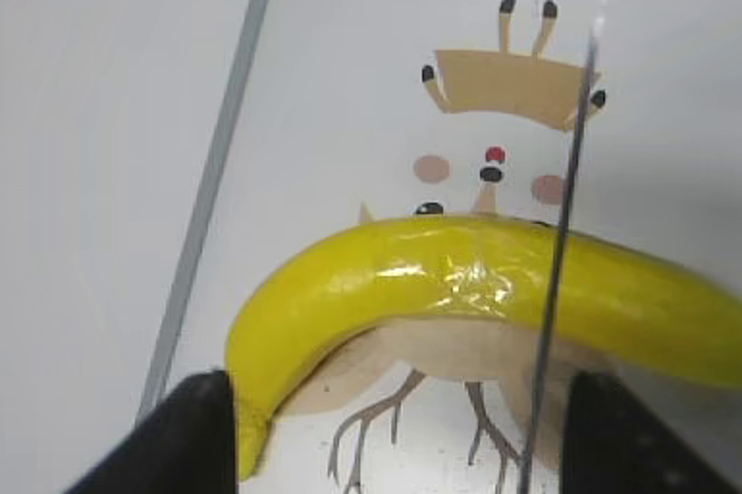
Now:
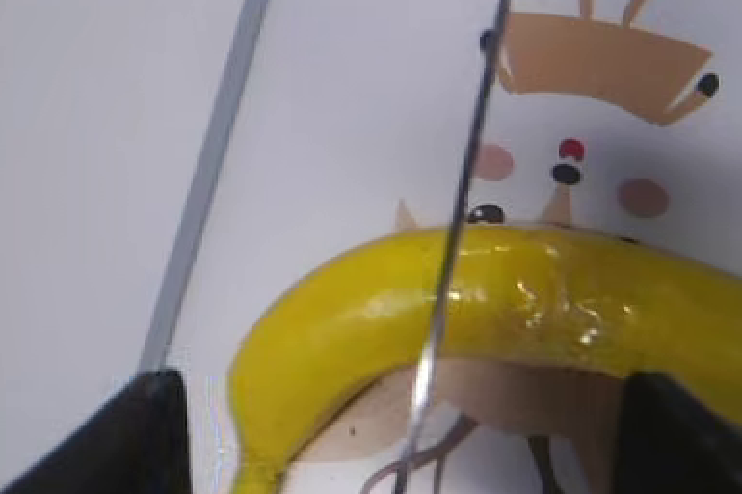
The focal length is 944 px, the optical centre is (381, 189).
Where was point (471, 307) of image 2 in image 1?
[411, 276]
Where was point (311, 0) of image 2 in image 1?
[288, 46]
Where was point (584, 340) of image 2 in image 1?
[498, 300]
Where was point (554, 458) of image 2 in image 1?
[486, 399]
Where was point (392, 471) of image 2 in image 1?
[359, 418]
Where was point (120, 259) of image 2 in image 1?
[139, 259]
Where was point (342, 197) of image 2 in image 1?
[315, 201]
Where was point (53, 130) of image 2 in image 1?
[83, 157]
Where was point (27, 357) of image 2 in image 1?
[65, 341]
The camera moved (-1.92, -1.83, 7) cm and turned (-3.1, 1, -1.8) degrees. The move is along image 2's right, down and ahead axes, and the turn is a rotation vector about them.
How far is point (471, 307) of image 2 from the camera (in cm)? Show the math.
Match in image 1: (411, 276)
Lens distortion: small
With the camera's turn undone = (411, 276) rotated by (3.1, -1, 1.8) degrees = (393, 225)
Disparity in y = 225 − 307 = -82 px
Pixels from centre = 225 − 189 = 36 px
Depth = (focal length × move down − pixels from centre × move ahead) / disparity = (944 × (-1.83) − 36 × 7) / (-82) = (-1727.52 − 252) / (-82) = -1979.52 / (-82) = 24.1 cm
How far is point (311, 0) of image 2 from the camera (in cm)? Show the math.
Match in image 1: (288, 46)
Lens distortion: small
With the camera's turn undone = (288, 46) rotated by (3.1, -1, 1.8) degrees = (276, -10)
Disparity in x = 276 − 311 = -35 px
Pixels from centre = 276 − 381 = -105 px
Depth = (focal length × move right − pixels from centre × move ahead) / disparity = (944 × (-1.92) − (-105) × 7) / (-35) = (-1812.48 − (-735)) / (-35) = -1077.48 / (-35) = 30.8 cm
